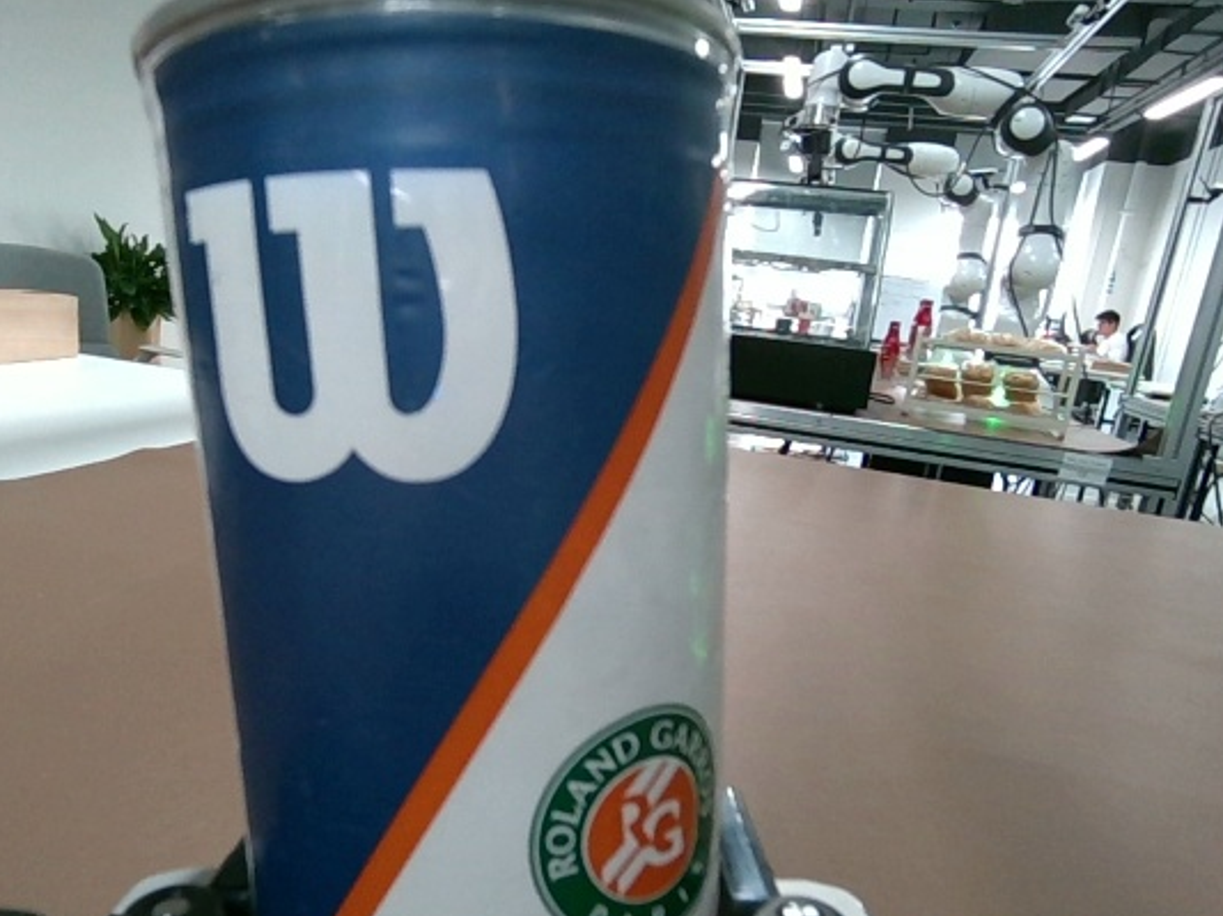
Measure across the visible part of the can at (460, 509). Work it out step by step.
Real size ≈ 5.6 cm
Endpoints: (212, 512), (726, 507)
Size in pixels = sqrt((726 - 212)^2 + (512 - 507)^2) = 514 px
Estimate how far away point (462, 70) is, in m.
0.075
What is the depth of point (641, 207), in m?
0.082
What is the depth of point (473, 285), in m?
0.079
